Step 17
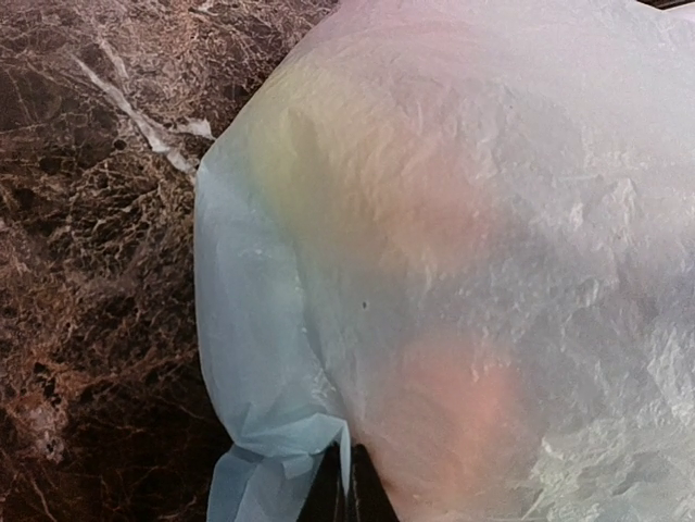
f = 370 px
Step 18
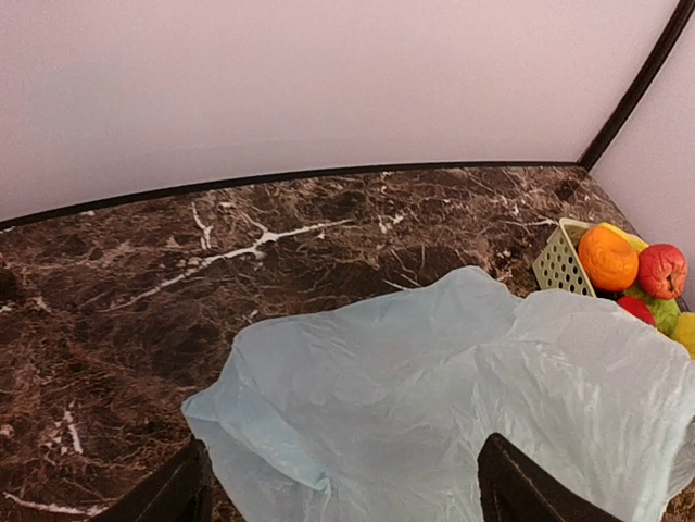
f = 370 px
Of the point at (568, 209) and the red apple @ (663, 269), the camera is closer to the red apple @ (663, 269).
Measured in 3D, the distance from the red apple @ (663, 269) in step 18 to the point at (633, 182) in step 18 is 0.535 metres.
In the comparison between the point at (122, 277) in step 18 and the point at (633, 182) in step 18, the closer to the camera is the point at (122, 277) in step 18.
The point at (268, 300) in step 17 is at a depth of 0.098 metres.
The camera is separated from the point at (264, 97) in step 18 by 0.384 metres.
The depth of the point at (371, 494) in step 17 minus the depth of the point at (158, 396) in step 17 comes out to -0.024 metres.
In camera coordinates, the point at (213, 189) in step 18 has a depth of 0.420 metres.
